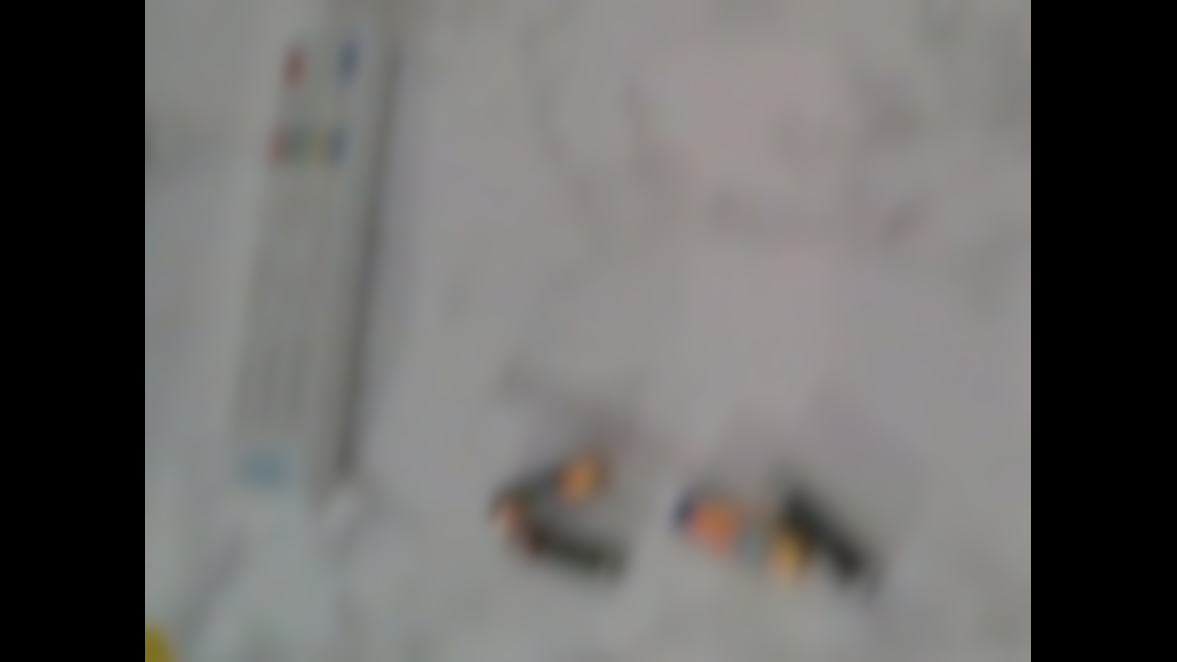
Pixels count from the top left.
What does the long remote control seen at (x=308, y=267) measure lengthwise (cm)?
17.8

